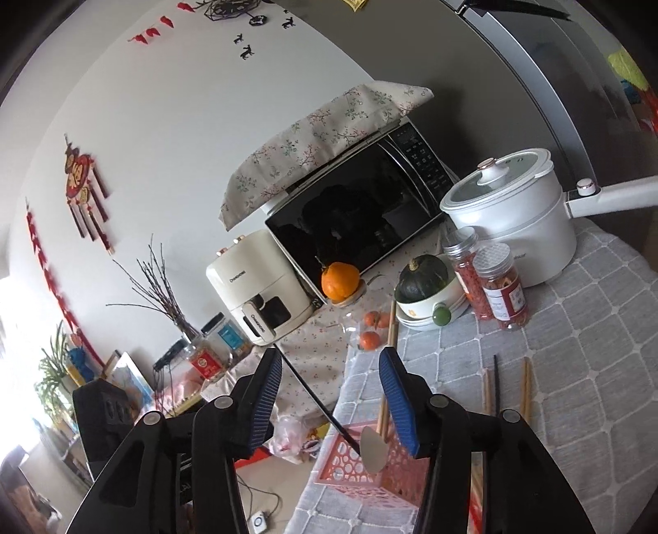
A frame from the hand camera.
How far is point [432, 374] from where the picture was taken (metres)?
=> 0.35
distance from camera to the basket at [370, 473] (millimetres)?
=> 154
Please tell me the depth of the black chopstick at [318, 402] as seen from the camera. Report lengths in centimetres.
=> 26
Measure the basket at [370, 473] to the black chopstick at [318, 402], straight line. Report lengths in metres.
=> 0.12
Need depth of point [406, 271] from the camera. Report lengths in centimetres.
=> 47
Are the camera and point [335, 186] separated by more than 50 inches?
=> no
